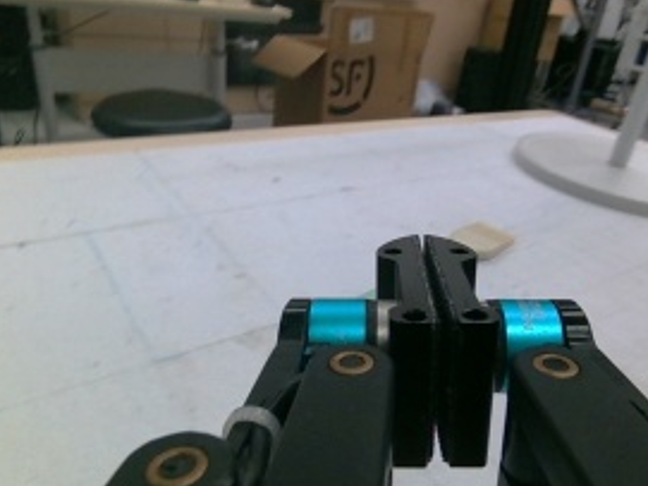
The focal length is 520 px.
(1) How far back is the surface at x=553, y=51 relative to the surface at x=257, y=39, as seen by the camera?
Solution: 1.216 m
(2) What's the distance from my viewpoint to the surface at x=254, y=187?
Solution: 0.397 m
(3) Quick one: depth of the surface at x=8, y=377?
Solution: 0.214 m
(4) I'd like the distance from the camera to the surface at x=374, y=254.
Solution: 0.324 m
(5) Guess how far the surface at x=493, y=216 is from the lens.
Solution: 0.393 m
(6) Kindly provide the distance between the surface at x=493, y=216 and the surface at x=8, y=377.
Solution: 0.321 m
